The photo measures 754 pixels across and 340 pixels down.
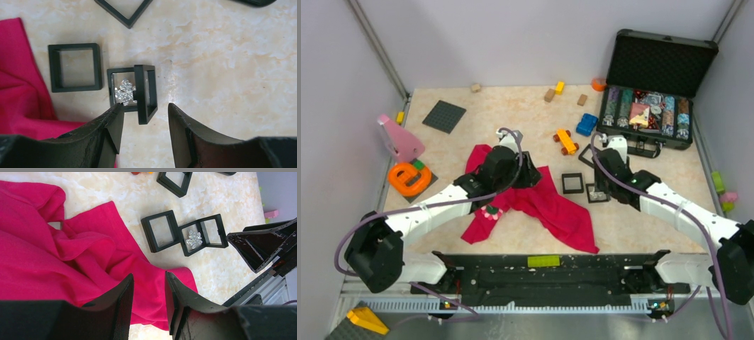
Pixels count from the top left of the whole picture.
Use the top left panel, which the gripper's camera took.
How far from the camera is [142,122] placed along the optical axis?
17.4 centimetres

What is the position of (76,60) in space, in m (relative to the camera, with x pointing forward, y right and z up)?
(0.234, -0.112, 0.037)

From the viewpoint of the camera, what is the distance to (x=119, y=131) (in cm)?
11.3

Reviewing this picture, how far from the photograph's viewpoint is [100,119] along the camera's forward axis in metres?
0.099

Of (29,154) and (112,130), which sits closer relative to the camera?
(29,154)

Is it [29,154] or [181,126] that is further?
[181,126]

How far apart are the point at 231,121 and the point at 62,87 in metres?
0.286

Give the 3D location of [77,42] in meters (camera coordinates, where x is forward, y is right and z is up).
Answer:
(0.233, -0.110, 0.066)

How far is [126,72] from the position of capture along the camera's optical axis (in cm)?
24.1

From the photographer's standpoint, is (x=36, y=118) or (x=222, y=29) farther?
(x=222, y=29)

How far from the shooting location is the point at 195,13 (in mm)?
245

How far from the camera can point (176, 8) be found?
0.242m

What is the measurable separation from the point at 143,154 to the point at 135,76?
15.5cm

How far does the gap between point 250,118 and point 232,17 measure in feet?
0.581

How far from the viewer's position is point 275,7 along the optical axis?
0.839 ft

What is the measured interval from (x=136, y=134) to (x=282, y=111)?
26.5 centimetres

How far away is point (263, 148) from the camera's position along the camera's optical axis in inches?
1.25
